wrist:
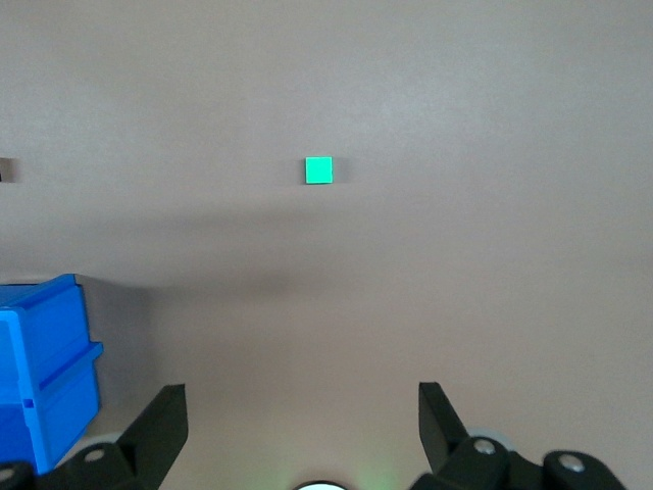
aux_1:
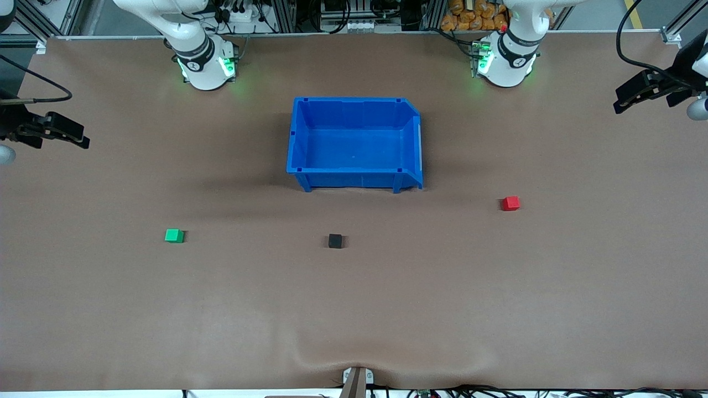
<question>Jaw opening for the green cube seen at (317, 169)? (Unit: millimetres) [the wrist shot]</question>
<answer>Somewhere near 38 mm.</answer>
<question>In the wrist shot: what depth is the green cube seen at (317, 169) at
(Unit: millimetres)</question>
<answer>That's 548 mm.</answer>
